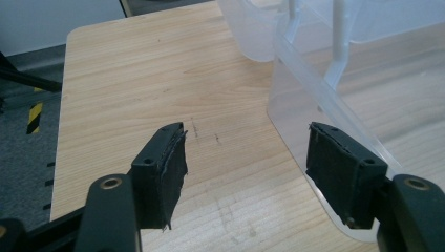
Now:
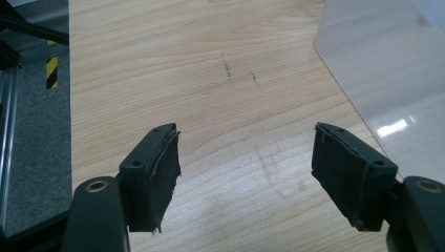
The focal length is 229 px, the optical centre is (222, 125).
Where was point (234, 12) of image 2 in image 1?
[204, 82]
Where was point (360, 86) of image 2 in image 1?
[298, 147]
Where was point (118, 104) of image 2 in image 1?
[99, 160]
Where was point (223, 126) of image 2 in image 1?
[188, 180]
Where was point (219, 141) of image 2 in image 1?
[185, 193]
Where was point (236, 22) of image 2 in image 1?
[205, 90]
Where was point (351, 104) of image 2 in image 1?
[294, 160]
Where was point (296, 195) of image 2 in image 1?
[247, 241]
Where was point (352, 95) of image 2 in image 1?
[294, 153]
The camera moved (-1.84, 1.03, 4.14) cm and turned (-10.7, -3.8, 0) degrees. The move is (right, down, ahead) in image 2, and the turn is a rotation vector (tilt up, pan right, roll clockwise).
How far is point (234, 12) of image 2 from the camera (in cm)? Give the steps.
Match in image 1: (204, 82)
Lens distortion: small
Corrected for the turn = (204, 82) rotated by (10.7, 3.8, 0) degrees = (219, 36)
Shift in y = 36 - 12 = 24 px
Pixels from centre = 36 - 125 = -89 px
Depth = (focal length * move down - pixels from centre * move ahead) / shift = (229 * 1.03 - (-89) * 4.14) / 24 = (235.87 - (-368.46)) / 24 = 604.33 / 24 = 25.2 cm
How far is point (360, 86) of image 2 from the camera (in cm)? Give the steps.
Match in image 1: (298, 147)
Lens distortion: small
Corrected for the turn = (298, 147) rotated by (10.7, 3.8, 0) degrees = (315, 104)
Shift in x = 315 - 360 = -45 px
Pixels from centre = 315 - 222 = 93 px
Depth = (focal length * move right - pixels from centre * move ahead) / shift = (229 * (-1.84) - 93 * 4.14) / (-45) = (-421.36 - 385.02) / (-45) = -806.38 / (-45) = 17.9 cm
